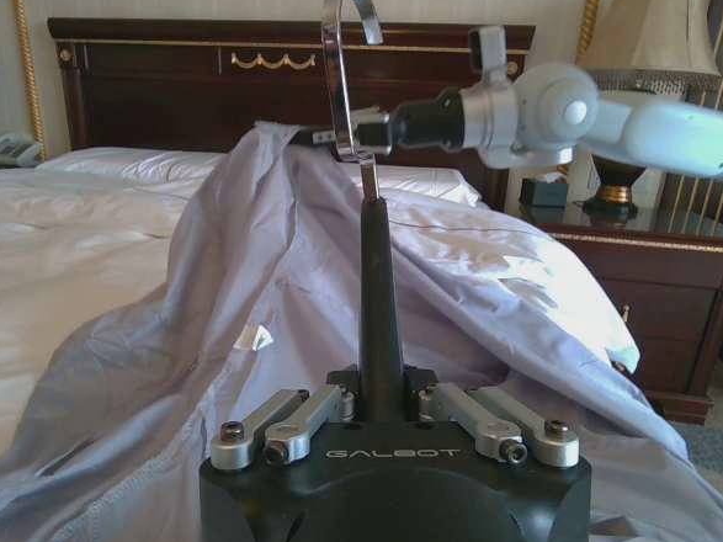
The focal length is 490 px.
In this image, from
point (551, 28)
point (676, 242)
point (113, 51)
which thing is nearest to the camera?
point (676, 242)

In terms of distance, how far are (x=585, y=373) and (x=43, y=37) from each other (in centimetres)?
253.7

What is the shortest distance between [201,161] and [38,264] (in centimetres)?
103.7

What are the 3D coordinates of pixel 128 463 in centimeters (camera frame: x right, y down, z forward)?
(-17.6, 14.6, 36.2)

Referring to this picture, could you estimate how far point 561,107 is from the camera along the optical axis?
439mm

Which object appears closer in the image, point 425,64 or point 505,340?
point 505,340

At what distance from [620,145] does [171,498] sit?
1.618 ft

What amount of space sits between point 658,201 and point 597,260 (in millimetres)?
642

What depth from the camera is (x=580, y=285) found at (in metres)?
0.905

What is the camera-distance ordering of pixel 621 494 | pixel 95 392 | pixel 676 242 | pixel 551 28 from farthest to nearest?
pixel 551 28
pixel 676 242
pixel 95 392
pixel 621 494

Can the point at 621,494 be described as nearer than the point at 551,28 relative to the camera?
Yes

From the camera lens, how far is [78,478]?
1.127 ft

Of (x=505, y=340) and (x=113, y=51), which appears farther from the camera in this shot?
(x=113, y=51)

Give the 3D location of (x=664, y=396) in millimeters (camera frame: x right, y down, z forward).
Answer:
(951, 393, 1533)

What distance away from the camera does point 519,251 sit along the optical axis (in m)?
0.929

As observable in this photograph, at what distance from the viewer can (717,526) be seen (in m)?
0.391

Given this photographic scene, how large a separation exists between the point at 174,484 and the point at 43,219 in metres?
1.031

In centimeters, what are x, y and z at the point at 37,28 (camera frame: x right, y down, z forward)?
(-142.6, -106.6, 208.5)

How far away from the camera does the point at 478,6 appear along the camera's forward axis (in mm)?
1782

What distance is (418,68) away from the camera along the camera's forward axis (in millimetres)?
1830

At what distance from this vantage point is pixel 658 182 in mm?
1852

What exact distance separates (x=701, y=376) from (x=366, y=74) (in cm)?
153.7

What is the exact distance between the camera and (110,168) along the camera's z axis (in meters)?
1.759
